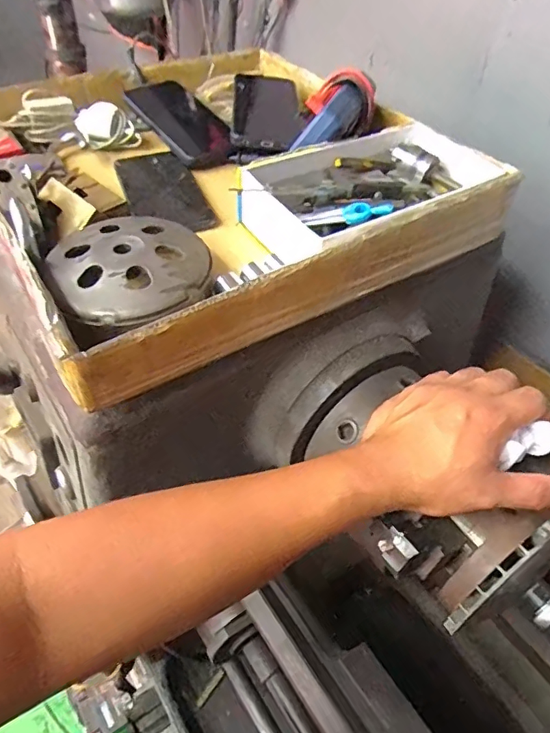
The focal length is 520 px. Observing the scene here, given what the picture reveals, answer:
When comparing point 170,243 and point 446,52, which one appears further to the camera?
point 446,52

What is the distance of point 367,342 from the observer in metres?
0.47

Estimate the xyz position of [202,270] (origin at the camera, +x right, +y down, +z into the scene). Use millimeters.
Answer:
(-57, -75, 405)

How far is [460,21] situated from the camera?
74.7 cm

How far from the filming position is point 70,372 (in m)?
0.32

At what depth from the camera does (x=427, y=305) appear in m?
0.55

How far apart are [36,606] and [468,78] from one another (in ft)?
2.75

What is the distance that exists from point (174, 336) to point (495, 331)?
27.41 inches

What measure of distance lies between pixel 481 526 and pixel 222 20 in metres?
1.13

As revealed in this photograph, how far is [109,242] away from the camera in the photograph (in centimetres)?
40.7

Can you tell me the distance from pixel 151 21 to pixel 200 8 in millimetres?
180

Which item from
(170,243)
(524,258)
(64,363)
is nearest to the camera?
(64,363)

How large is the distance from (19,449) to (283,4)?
122.4cm

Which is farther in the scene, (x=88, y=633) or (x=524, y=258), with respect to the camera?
(x=524, y=258)

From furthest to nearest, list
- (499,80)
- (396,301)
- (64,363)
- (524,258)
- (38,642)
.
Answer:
1. (524,258)
2. (499,80)
3. (396,301)
4. (64,363)
5. (38,642)

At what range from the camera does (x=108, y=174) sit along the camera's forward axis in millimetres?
594

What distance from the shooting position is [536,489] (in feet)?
1.18

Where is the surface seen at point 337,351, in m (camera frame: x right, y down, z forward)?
(0.055, -0.013, 0.458)

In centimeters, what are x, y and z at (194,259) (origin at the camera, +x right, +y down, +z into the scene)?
(-6.3, -8.5, 41.0)

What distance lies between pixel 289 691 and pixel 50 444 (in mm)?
379

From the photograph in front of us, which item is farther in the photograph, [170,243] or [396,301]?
[396,301]

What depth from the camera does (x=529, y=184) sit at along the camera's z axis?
2.511ft

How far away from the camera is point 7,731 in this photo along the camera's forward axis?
1.19m
